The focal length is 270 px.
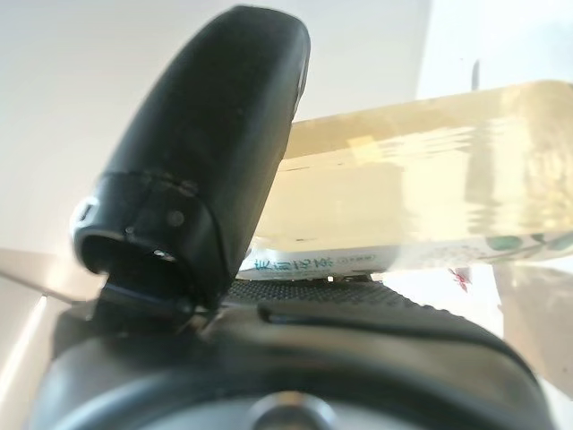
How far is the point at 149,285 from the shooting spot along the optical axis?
59 millimetres

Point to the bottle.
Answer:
[430,188]
